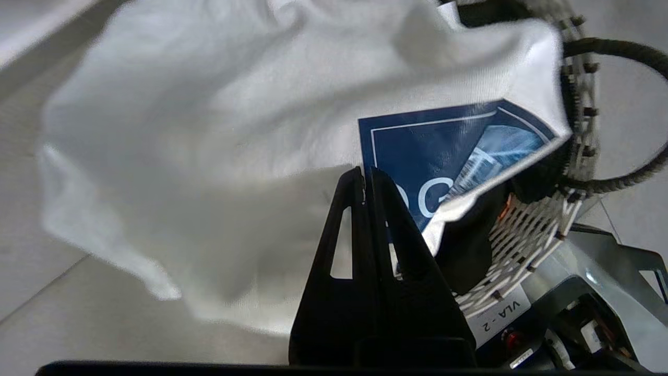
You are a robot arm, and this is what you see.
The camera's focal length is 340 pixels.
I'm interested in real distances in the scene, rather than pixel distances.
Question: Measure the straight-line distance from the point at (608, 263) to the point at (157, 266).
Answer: approx. 586 mm

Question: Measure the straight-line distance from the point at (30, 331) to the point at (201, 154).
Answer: approx. 603 mm

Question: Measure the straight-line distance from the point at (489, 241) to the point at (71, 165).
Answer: approx. 370 mm

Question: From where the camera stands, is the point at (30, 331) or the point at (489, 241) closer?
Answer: the point at (489, 241)

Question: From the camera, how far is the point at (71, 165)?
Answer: approx. 184 mm

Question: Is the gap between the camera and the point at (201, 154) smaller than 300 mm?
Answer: yes

